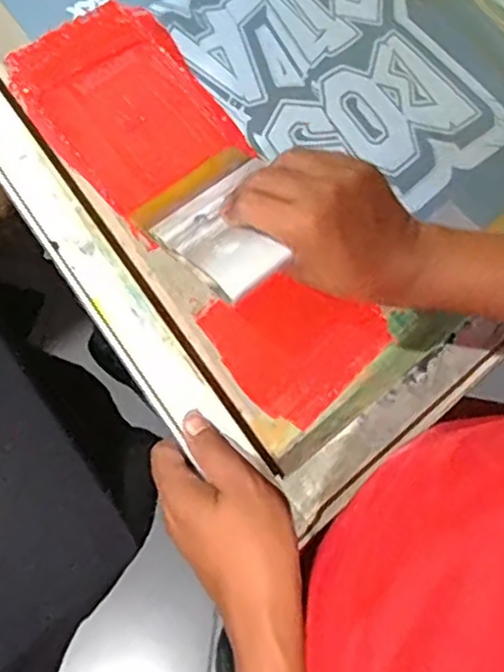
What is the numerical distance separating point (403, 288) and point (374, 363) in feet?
0.29

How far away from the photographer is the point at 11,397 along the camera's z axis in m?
0.46

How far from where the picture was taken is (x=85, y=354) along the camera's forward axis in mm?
488

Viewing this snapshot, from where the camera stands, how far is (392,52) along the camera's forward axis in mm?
539

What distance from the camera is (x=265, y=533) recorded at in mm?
400

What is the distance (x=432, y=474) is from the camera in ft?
1.22

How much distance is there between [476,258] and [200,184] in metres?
0.20

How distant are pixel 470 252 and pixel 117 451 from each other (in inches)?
10.39

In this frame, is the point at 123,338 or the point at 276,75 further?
the point at 276,75

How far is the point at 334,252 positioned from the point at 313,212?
28 millimetres

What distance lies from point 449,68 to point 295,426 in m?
0.33

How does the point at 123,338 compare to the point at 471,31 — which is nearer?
the point at 123,338

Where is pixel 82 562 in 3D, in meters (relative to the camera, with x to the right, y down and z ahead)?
(-0.102, 0.130, 0.448)

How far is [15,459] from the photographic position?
17.66 inches

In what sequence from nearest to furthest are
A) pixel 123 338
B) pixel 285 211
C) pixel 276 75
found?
1. pixel 285 211
2. pixel 123 338
3. pixel 276 75

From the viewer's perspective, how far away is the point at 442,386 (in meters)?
0.47

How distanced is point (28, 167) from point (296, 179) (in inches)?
7.47

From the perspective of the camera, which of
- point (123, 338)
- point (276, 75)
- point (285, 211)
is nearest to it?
point (285, 211)

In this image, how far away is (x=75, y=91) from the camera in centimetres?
49.3

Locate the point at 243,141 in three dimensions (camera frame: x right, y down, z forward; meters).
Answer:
(-0.006, -0.152, 0.503)

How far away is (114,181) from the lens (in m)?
0.48

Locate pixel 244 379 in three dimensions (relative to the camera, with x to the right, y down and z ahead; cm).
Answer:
(-0.4, 2.5, 47.4)
